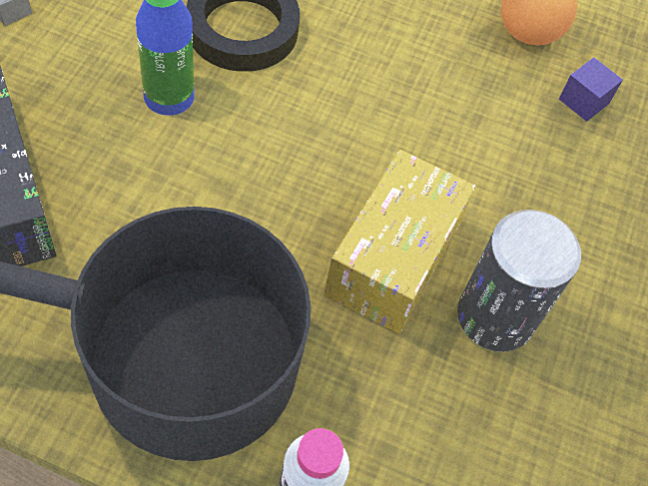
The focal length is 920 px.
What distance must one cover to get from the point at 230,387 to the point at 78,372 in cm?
12.0

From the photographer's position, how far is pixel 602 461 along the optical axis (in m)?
0.73

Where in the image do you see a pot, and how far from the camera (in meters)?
[169,324], 0.745 meters

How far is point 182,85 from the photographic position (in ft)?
2.72

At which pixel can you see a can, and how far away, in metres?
[518,279], 0.666 metres

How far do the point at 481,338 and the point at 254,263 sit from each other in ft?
0.64

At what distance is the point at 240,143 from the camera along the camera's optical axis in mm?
849

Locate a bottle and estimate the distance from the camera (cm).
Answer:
[313,475], 60.7 cm

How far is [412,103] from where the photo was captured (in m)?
0.89

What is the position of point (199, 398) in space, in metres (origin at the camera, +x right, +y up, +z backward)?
(-0.097, -0.121, -0.716)

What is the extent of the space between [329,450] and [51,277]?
0.761 feet

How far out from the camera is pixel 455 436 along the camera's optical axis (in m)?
0.73

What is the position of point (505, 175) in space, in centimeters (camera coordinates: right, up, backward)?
(16.8, 6.3, -86.0)

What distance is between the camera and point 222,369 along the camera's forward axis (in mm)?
730

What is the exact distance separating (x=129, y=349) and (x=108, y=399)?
102 mm

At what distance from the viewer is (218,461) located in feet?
2.29

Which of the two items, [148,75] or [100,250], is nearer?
[100,250]

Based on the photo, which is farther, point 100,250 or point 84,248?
point 84,248

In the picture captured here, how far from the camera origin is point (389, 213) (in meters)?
0.75
